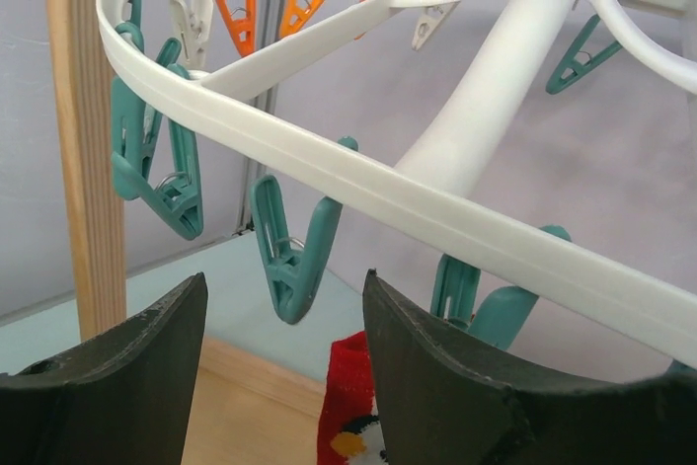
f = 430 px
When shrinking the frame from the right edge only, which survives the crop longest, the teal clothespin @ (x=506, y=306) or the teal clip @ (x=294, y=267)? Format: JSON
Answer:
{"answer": "the teal clip"}
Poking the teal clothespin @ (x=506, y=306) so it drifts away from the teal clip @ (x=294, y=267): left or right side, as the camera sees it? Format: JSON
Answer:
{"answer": "left"}
